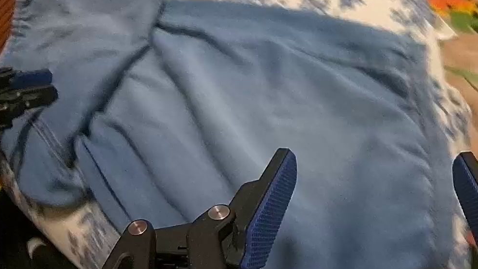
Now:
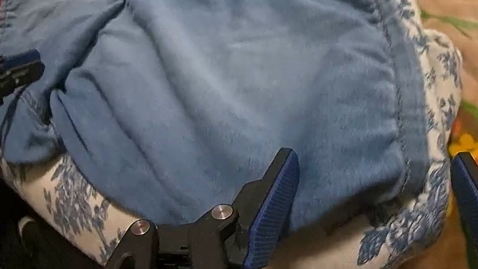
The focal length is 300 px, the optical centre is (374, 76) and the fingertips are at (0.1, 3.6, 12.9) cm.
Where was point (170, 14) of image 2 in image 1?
[203, 71]
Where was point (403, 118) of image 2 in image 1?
[436, 212]
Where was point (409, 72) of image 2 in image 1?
[444, 169]
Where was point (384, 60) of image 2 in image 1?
[421, 155]
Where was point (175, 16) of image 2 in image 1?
[208, 74]
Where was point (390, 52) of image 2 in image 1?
[426, 146]
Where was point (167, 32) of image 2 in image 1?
[203, 94]
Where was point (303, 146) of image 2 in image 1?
[350, 235]
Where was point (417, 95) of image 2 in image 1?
[448, 190]
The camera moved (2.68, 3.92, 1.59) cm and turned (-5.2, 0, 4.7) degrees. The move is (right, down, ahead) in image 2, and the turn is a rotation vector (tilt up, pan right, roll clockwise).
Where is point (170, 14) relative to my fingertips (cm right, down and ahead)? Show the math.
In image 1: (203, 71)
Lens distortion: too large to triangulate
Depth ≈ 19.5 cm
Right of the camera ≈ -16.2 cm
Down from the camera ≈ -4.9 cm
Offset = (right, down, depth) - fingertips = (-16.2, -4.9, 19.5) - (0.1, 3.6, 12.9) = (-16.3, -8.5, 6.6) cm
Between the fingers? no
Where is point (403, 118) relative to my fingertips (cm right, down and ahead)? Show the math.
In image 1: (436, 212)
Lens distortion: too large to triangulate
Depth ≈ 14.4 cm
Right of the camera = (x - centre x) * depth / focal length = (403 - 374) * 14.4 / 300 = 1.4 cm
Down from the camera = (y - centre y) * depth / focal length = (118 - 76) * 14.4 / 300 = 2.0 cm
Offset = (right, down, depth) - fingertips = (1.4, 2.0, 14.4) - (0.1, 3.6, 12.9) = (1.3, -1.6, 1.5) cm
Between the fingers? no
